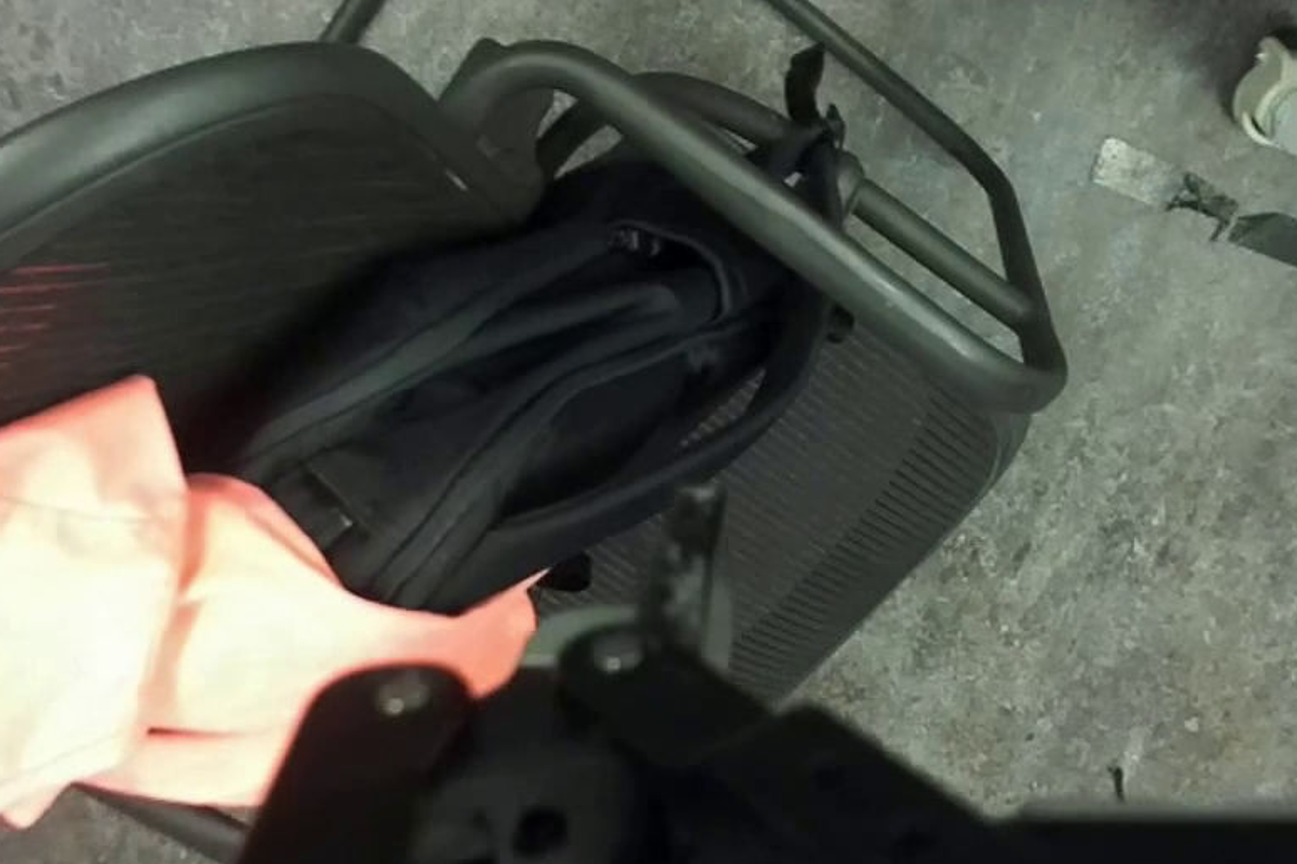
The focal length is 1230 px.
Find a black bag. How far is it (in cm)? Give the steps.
Position in the image: (499, 403)
Edge pixels: (446, 253), (622, 529)
Apparent size = √((622 − 446)² + (529 − 253)²) = 327 px
Physical size ≈ 14.7 cm
Distance = focal length × physical size / apparent size = 1230 × 14.7 / 327 = 55.3 cm
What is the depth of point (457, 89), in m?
0.603
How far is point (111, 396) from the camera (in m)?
0.427
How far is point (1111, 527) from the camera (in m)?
1.505
